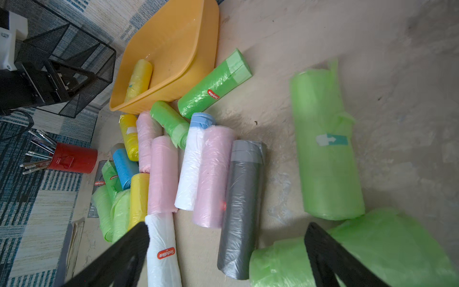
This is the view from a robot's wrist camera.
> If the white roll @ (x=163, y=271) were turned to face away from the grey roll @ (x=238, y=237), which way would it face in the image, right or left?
Left.
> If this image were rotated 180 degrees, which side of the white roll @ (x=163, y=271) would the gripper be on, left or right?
Left.
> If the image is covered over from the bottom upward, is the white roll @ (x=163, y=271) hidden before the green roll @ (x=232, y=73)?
Yes.
